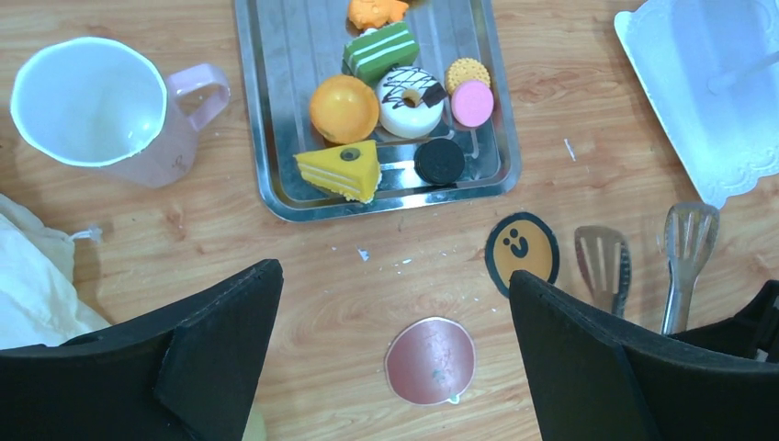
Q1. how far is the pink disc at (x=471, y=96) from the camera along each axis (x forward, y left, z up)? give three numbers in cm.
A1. 39.5, -7.5, 12.7

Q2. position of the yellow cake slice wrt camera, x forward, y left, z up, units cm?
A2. 33.4, 4.6, 4.6

